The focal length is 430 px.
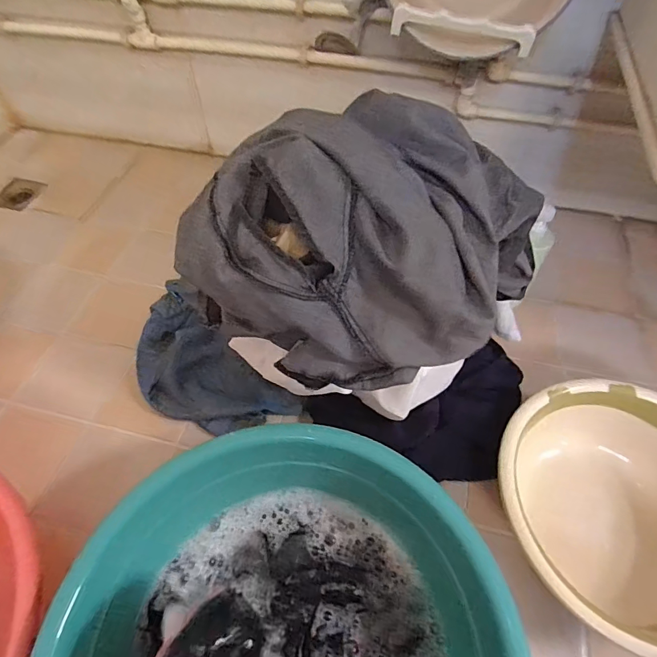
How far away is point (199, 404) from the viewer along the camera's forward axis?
69.7 cm

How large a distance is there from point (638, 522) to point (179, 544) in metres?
0.602

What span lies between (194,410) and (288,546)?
0.268 m

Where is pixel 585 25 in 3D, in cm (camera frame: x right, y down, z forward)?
(44.6, -52.5, 74.6)

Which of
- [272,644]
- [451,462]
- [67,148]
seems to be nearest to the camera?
[272,644]

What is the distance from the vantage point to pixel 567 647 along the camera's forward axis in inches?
20.35

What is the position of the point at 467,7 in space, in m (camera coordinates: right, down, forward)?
(0.227, -0.525, 0.704)

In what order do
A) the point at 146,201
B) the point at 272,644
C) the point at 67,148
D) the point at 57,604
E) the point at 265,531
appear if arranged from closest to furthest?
1. the point at 57,604
2. the point at 272,644
3. the point at 265,531
4. the point at 146,201
5. the point at 67,148

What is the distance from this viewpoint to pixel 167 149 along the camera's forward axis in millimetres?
1155

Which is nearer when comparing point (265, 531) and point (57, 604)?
point (57, 604)

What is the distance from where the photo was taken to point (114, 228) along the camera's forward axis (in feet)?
3.354

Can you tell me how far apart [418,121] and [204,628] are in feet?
1.675

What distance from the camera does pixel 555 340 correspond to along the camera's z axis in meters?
0.805

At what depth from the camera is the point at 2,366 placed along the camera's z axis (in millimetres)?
761

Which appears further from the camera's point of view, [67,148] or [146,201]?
[67,148]

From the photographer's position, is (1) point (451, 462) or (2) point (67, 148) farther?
(2) point (67, 148)

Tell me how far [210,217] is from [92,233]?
702mm

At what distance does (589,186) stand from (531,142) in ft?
0.622

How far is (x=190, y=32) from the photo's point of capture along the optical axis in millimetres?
922

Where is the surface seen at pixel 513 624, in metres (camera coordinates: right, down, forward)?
(0.168, 0.269, 0.391)

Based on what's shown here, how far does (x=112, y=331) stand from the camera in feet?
2.812

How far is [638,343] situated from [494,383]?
1.049 ft

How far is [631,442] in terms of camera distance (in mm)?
603
